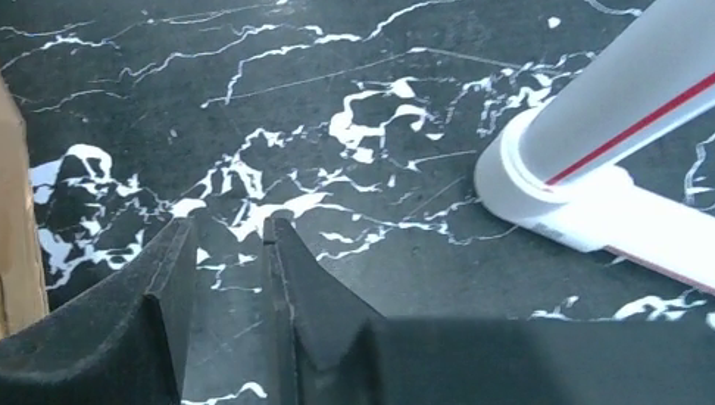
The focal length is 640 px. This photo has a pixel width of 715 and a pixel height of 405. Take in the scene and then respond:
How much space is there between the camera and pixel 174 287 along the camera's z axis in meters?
0.107

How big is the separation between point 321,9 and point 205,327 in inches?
5.69

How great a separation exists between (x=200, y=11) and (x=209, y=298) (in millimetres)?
126

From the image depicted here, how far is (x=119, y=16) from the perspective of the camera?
0.268 meters

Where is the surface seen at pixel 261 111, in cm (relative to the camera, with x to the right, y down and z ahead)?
(-4.1, -3.9, 26.5)

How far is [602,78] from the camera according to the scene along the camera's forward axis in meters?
0.162

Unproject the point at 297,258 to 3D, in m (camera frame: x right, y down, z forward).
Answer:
(-0.011, 0.010, 0.115)

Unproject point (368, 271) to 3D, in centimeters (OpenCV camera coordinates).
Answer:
(0.3, 2.7, 25.5)

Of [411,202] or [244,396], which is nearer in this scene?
[244,396]

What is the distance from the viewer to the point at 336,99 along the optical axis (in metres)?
0.270

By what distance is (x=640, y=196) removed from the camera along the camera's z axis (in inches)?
9.65

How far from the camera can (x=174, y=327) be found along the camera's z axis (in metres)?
0.108

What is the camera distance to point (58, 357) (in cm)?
6.6

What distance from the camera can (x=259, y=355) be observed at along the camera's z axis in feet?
0.799

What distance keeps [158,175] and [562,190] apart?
0.152 metres

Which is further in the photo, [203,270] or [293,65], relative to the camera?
[293,65]

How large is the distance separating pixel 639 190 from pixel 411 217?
0.267 feet

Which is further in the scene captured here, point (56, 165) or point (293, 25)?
point (293, 25)

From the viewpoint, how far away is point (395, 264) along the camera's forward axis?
257 mm

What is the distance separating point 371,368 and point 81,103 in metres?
0.255

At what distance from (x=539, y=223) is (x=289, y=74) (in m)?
0.115
